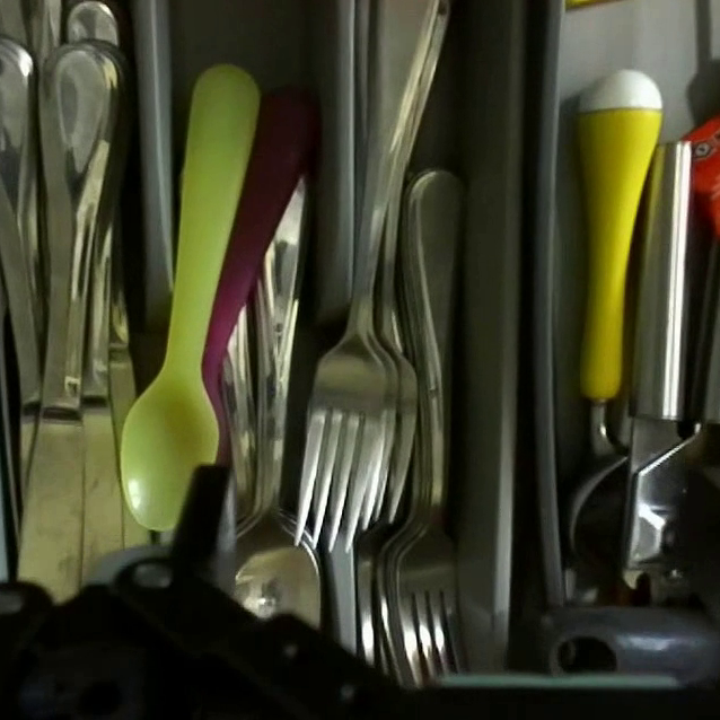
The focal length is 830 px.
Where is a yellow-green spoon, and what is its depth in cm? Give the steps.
Pixel: (173, 430)
Opposite edges: (152, 529), (244, 71)
Span in pixels = sqrt((244 - 152)**2 + (529 - 71)**2) = 467 px
Physical span ~ 15.7 cm
Distance from the camera = focal length * physical span / span in pixels = 830 * 15.7 / 467 = 27.9 cm
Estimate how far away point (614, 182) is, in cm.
29.1
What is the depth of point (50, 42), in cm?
26.2
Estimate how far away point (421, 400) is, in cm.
30.8
